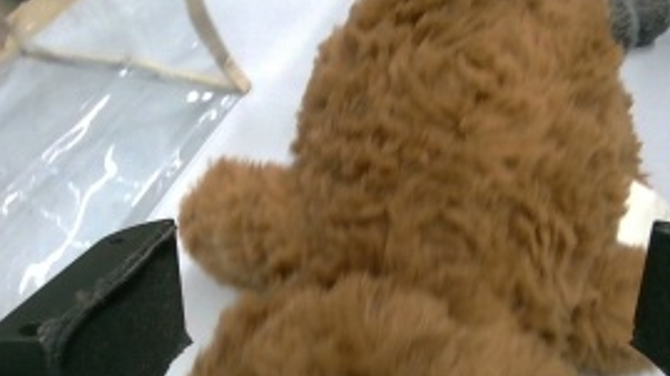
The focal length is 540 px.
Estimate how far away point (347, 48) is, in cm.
17.9
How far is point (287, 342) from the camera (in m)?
0.14
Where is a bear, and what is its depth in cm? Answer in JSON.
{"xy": [457, 160], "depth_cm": 14.7}
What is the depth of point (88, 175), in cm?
34.4
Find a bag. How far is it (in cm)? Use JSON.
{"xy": [21, 160], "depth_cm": 35.7}
